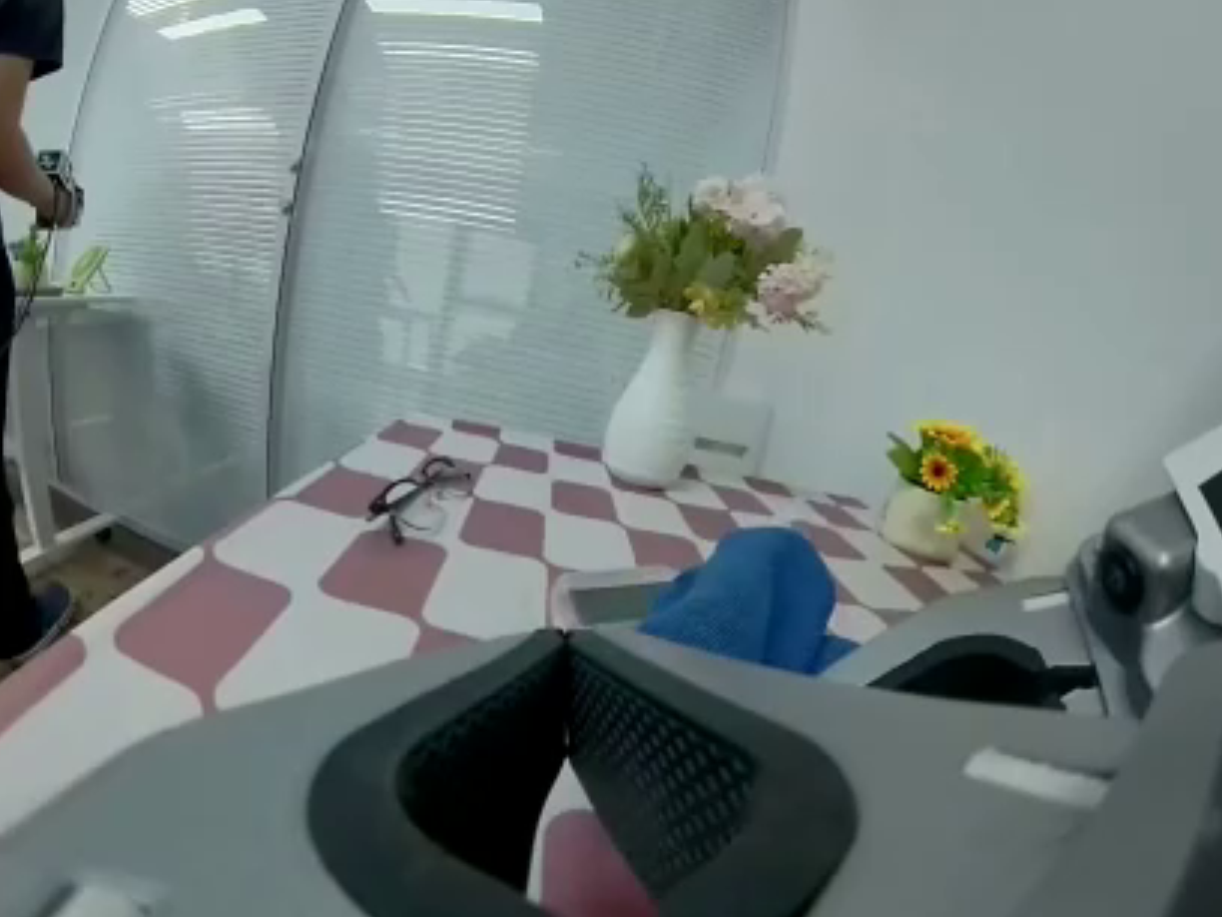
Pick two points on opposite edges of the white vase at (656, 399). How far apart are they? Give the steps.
Real span ≈ 8.1 cm
Opposite edges: (624, 392), (694, 409)
Span in the image = √((694 − 624)² + (409 − 392)²) = 72 px
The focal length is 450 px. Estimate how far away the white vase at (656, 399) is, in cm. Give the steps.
Distance = focal length × real span ÷ span in the image = 450 × 8.1 ÷ 72 = 50.6 cm
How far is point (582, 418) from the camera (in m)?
1.013
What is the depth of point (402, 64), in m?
0.866
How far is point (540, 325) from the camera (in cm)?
97.6
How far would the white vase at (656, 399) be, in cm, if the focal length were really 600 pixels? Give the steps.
Distance = focal length × real span ÷ span in the image = 600 × 8.1 ÷ 72 = 67.5 cm
